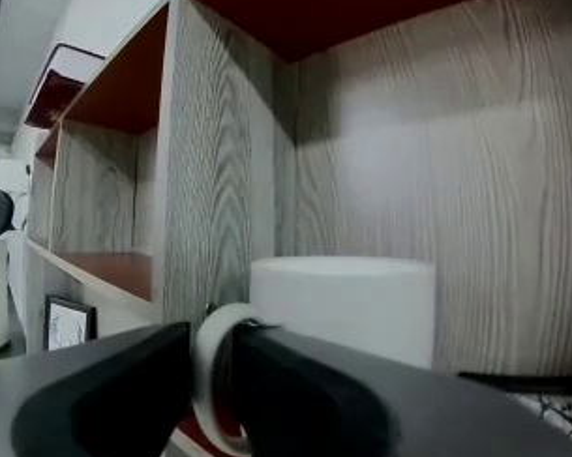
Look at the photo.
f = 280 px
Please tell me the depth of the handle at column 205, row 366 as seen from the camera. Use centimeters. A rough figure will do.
Around 10 cm.
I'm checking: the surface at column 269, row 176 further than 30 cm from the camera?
Nope
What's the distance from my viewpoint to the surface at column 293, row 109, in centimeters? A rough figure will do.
24 cm.
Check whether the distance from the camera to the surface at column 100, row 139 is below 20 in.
Yep
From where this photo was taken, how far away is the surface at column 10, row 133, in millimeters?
Roughly 2813 mm from the viewpoint.
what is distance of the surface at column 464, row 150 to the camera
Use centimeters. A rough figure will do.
I'd say 17 cm.
